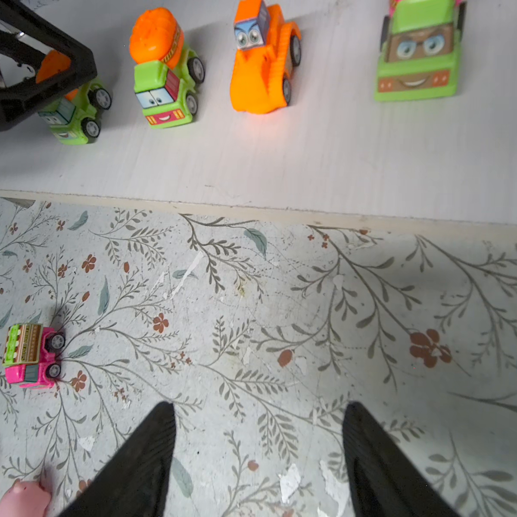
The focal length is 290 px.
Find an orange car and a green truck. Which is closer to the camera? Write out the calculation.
Orange car: at (264, 67), depth: about 13.4 cm
Green truck: at (418, 54), depth: about 10.6 cm
Depths: 10.6 < 13.4
Answer: green truck
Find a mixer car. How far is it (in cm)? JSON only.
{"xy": [165, 85], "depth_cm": 15.3}
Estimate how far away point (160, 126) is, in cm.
17.4
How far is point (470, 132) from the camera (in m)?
0.112
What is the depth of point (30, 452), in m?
0.239
